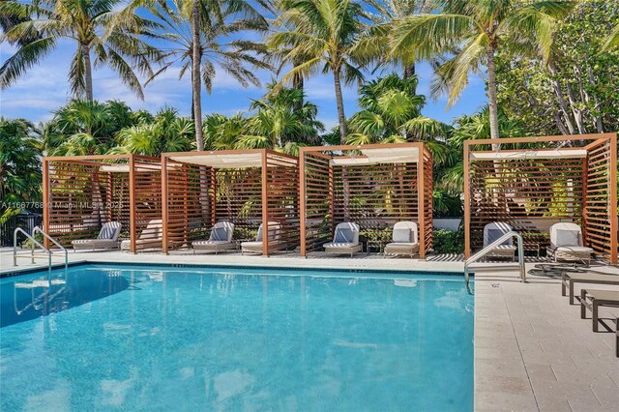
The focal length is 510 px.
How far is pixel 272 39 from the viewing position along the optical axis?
691 inches

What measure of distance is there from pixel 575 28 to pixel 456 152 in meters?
5.28

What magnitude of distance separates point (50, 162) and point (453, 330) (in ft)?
46.4

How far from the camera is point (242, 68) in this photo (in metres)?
22.7

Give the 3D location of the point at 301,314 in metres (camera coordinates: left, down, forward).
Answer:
(0.12, 1.62, 7.60)

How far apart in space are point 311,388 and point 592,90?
1432 centimetres

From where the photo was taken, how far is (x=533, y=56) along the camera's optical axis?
14938mm

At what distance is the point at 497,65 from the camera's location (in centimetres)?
1736

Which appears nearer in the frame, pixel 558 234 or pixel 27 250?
pixel 558 234

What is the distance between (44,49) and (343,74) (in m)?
13.5

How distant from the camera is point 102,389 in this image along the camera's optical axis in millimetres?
4750

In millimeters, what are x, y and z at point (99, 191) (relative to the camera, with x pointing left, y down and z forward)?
(7108, -507, 17250)

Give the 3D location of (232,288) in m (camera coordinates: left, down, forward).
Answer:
(1.46, 1.57, 9.70)

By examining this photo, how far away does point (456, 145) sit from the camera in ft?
50.5

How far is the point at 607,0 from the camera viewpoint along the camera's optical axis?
50.2 ft

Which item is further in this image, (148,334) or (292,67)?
(292,67)

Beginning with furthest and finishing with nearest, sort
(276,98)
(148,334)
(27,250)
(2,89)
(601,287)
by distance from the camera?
1. (2,89)
2. (276,98)
3. (27,250)
4. (601,287)
5. (148,334)

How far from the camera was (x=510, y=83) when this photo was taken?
1725cm

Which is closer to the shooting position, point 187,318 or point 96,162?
point 187,318

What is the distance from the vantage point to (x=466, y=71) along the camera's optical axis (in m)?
13.5

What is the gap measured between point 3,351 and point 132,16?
13936 millimetres

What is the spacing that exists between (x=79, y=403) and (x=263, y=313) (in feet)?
11.5

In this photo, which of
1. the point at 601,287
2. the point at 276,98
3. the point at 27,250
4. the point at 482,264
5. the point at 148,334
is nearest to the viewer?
the point at 148,334
